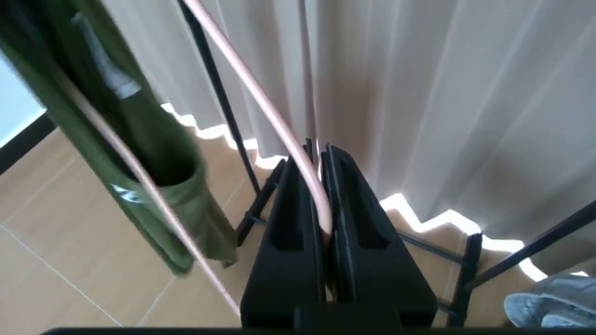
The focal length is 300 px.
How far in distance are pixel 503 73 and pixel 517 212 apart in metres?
0.490

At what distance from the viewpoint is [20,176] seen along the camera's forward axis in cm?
132.4

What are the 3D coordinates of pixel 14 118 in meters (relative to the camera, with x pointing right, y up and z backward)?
(-1.248, 0.221, -1.329)

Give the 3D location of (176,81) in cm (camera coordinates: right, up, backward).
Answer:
(-39.8, 29.1, -100.9)

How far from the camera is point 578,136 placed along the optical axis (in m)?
0.595

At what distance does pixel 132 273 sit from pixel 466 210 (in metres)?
1.142

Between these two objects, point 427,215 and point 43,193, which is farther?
point 43,193

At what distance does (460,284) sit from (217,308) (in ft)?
2.460

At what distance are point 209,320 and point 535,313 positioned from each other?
84.0 cm

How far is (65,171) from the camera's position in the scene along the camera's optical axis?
1312 mm

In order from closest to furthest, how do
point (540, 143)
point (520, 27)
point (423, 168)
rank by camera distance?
point (520, 27) → point (540, 143) → point (423, 168)

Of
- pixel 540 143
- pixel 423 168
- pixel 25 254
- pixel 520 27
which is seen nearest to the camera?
pixel 520 27

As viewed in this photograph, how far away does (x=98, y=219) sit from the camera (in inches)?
46.26

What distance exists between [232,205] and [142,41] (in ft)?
1.996

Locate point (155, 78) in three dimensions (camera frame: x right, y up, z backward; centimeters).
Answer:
(-49.6, 31.7, -106.4)

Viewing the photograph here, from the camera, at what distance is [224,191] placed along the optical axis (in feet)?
3.829

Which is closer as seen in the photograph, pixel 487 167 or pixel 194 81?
pixel 487 167

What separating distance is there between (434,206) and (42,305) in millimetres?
1362

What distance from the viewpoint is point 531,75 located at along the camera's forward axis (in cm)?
54.2

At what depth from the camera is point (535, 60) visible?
0.519 metres

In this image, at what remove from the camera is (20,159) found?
4.520ft

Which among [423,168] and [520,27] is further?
[423,168]

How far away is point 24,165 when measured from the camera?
135.8 cm
